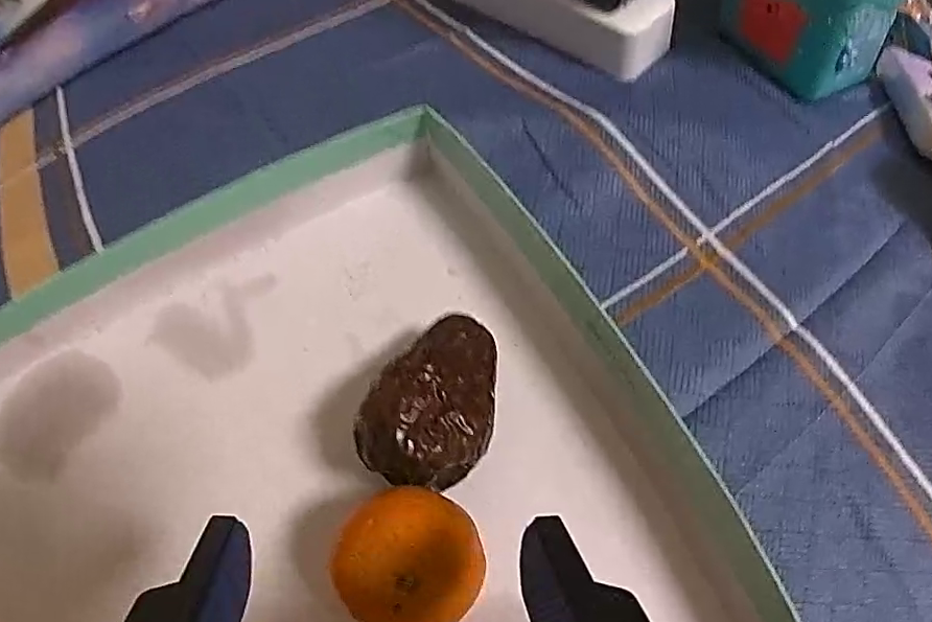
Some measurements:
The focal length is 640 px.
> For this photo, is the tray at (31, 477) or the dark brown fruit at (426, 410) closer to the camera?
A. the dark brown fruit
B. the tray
A
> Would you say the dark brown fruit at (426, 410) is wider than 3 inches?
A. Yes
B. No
B
